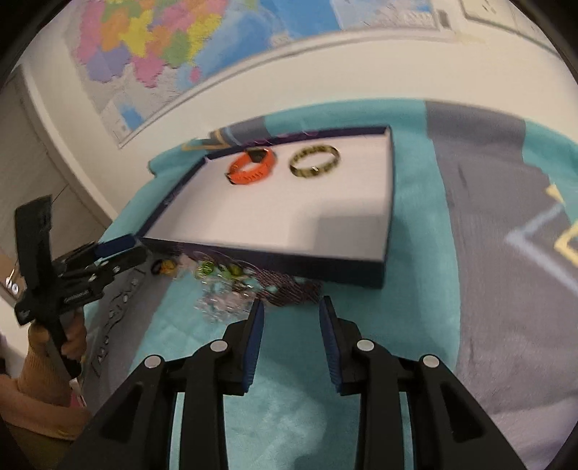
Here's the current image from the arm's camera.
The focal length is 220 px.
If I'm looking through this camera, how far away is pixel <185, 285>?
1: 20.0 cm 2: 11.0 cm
1: 20.0 cm
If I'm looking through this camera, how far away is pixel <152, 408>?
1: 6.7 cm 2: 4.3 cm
2: 4.3 cm
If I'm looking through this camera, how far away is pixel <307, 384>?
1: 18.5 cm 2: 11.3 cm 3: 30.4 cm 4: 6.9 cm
2: 11.3 cm
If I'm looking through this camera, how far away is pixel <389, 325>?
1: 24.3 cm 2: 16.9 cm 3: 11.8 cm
3: 11.8 cm
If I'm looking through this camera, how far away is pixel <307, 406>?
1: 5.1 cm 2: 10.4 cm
2: 10.4 cm
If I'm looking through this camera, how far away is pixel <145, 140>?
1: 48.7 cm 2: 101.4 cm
1: 48.7 cm
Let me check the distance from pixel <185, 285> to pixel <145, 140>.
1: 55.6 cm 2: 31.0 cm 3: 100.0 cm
1: 55.6 cm
